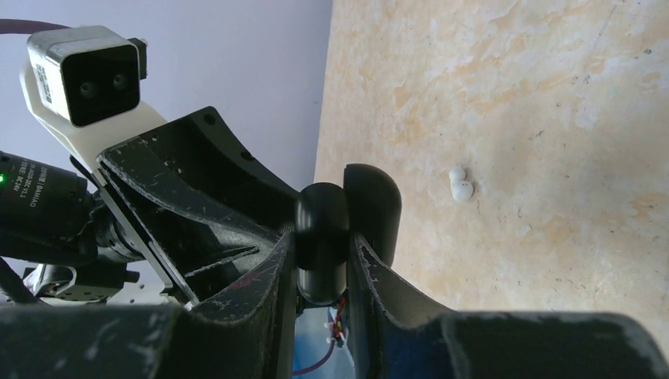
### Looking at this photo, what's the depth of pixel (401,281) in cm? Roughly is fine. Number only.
9

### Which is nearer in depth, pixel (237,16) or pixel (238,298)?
pixel (238,298)

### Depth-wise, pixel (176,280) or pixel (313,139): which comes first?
pixel (176,280)

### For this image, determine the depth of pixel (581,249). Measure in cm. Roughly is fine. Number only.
19

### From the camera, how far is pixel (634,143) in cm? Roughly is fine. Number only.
16

